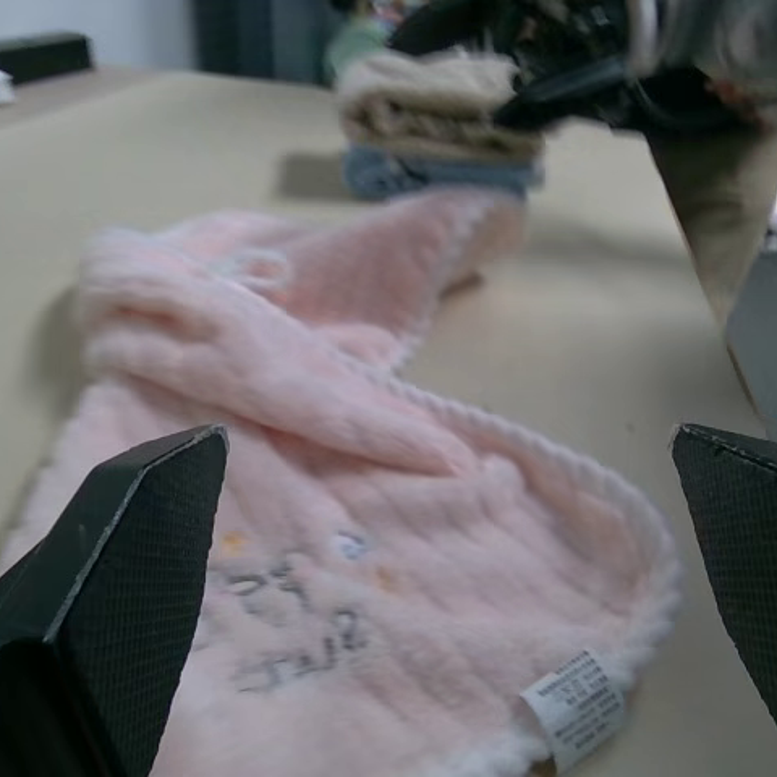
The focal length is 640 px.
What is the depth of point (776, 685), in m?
0.07
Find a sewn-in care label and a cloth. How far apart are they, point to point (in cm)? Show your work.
Sewn-in care label: pixel (575, 703), depth ~ 15.7 cm
Cloth: pixel (377, 174), depth ~ 45.9 cm
Gap across the image ~ 24.1 cm
Depth gap = 45.9 - 15.7 = 30.2 cm
Straight-line distance = sqrt(gap across the image**2 + depth gap**2) = sqrt(24.1**2 + 30.2**2) = 38.6 cm
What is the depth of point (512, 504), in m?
0.21
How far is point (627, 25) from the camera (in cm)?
31.7
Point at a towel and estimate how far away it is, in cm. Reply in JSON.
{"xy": [410, 106], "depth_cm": 42.6}
